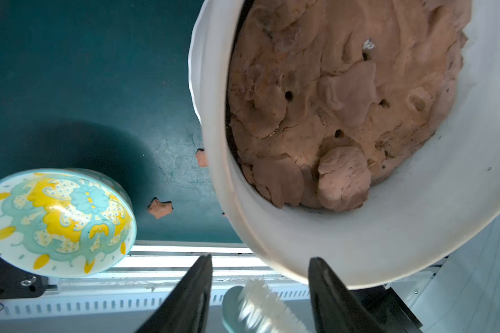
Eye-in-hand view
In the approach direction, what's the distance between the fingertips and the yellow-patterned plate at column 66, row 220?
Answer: approximately 0.112 metres
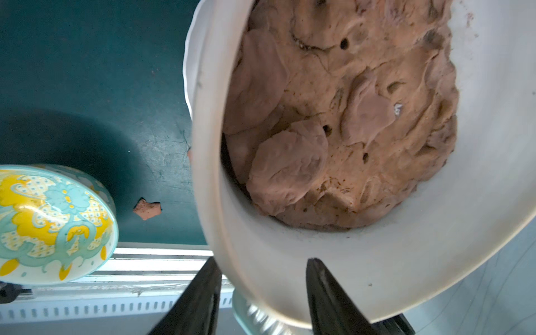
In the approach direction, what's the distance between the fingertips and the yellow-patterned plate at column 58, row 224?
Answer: approximately 0.103 metres
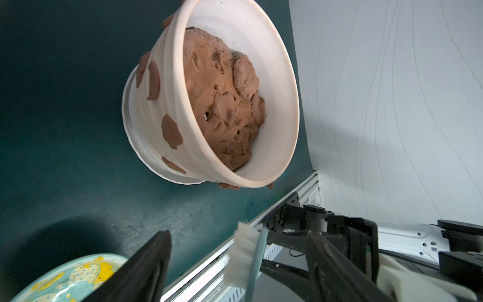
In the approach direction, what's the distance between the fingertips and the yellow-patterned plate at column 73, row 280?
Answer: approximately 0.036 metres
